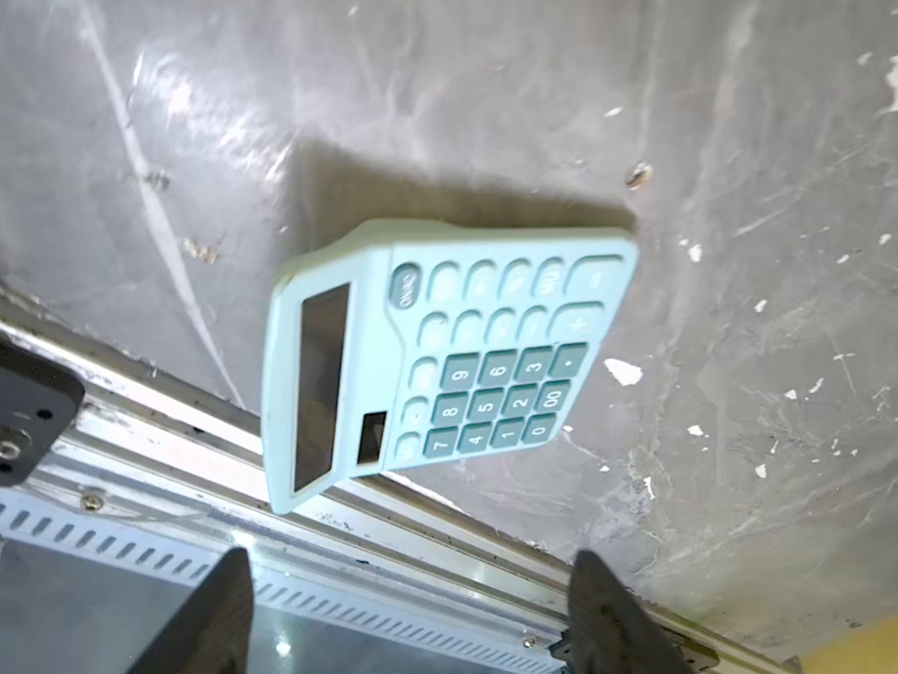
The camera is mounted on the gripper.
### Distance, please: fingertips to the pale blue calculator. I need it in centimeters.
~11.0 centimeters

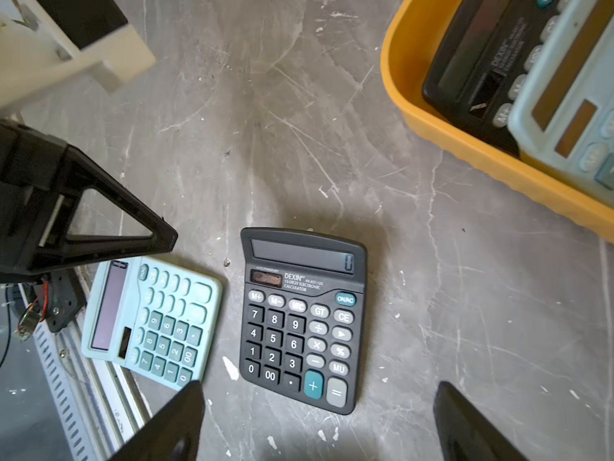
### Distance, please: fingertips to the black calculator at pixel (304, 268). I need it in centimeters.
~15.7 centimeters

